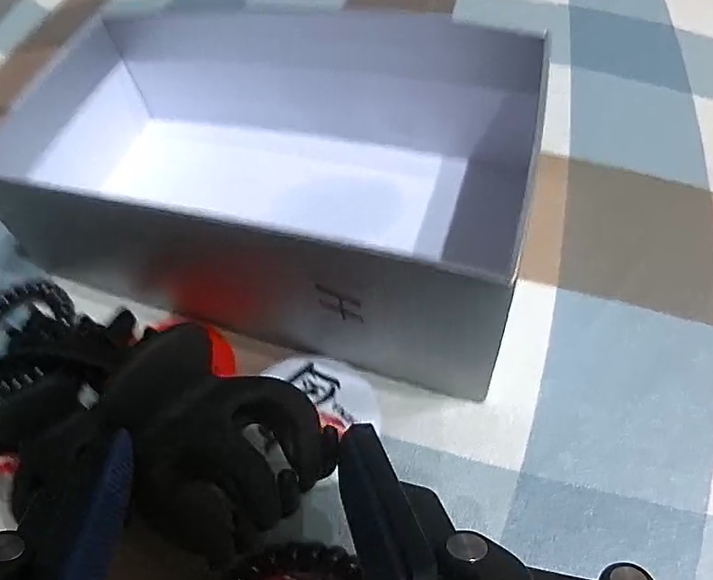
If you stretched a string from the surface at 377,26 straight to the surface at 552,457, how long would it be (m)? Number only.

0.145

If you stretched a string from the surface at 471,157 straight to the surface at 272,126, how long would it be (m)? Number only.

0.085

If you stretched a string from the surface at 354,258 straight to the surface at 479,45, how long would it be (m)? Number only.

0.094

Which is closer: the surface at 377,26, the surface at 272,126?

surface at 377,26

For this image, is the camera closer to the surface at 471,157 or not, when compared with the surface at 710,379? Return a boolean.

False

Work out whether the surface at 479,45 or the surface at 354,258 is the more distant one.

surface at 479,45

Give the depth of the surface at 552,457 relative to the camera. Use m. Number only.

0.152

